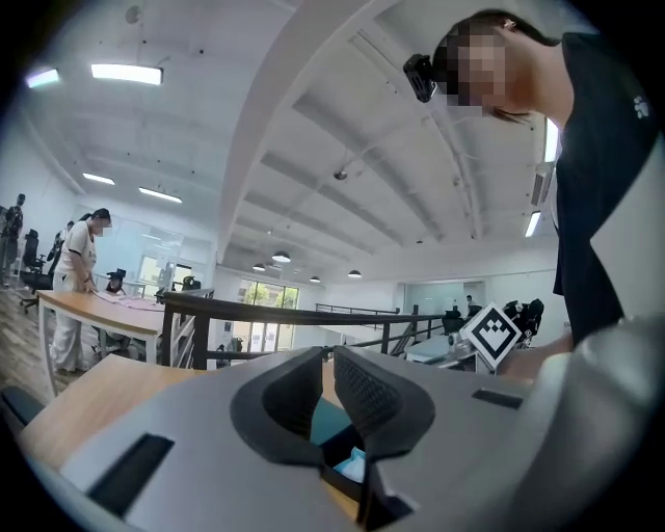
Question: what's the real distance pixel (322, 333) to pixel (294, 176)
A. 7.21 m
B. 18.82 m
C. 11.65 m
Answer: A

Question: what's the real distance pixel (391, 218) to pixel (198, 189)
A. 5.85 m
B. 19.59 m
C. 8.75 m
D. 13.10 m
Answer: A

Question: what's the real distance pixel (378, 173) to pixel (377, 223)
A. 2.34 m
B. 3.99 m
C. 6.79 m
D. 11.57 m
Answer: A

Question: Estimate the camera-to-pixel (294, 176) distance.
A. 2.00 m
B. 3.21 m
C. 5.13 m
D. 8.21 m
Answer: B

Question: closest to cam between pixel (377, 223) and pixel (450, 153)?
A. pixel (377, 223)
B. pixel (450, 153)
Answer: B

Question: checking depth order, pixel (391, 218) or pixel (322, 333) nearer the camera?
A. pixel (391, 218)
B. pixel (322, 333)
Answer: A

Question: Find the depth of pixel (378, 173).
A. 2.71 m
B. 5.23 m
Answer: A

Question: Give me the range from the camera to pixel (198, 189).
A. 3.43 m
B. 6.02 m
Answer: A

